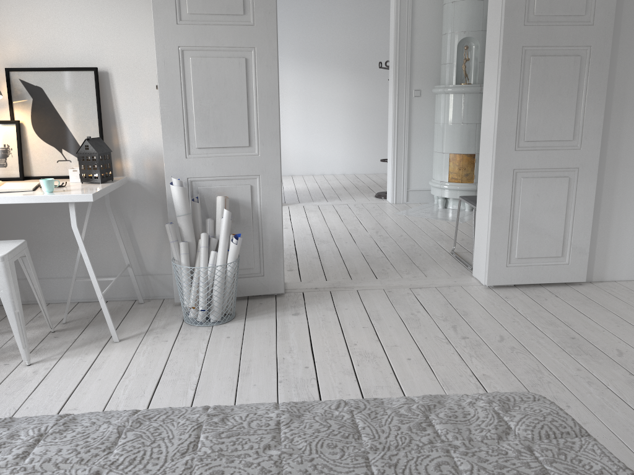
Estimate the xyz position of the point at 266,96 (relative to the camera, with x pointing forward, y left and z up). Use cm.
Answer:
(315, 29, 80)

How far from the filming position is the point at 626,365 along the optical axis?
2507mm

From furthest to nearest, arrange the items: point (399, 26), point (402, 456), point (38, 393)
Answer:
point (399, 26)
point (38, 393)
point (402, 456)

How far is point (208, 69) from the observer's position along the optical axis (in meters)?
3.04

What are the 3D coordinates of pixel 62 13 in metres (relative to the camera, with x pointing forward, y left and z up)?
(3.02, 1.40, 1.22)

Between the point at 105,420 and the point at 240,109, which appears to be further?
the point at 240,109

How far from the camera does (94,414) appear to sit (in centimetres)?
112

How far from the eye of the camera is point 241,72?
10.1 feet

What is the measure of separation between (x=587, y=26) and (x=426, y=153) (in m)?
3.26

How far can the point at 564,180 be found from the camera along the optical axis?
3.41m

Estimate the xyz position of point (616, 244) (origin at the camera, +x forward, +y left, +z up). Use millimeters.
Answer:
(3613, -1974, -59)

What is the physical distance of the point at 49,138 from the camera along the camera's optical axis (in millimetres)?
3102

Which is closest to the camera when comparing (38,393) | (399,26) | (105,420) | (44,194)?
(105,420)

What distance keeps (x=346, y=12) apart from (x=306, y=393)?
7593 mm

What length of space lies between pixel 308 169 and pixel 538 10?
6165 mm

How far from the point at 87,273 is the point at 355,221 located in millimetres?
2892

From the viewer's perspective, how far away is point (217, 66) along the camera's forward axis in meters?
3.05

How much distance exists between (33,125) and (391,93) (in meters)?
4.18

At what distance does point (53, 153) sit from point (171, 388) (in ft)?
5.30

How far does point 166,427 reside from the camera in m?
1.02

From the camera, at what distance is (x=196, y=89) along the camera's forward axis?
10.0 feet

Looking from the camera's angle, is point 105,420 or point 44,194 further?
point 44,194

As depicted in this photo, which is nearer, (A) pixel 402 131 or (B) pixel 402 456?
(B) pixel 402 456
